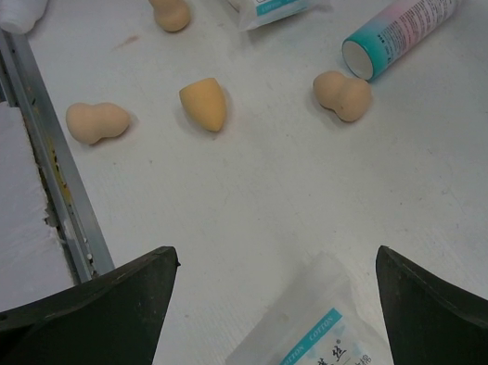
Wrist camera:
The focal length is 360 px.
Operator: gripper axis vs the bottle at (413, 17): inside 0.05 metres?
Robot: no
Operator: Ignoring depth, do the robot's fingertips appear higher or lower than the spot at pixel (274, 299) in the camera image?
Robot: higher
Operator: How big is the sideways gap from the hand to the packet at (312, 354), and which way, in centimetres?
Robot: 2.1 centimetres right
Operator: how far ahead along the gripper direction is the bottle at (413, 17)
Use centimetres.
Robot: 26.6 centimetres
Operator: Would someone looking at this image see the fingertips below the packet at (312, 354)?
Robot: no
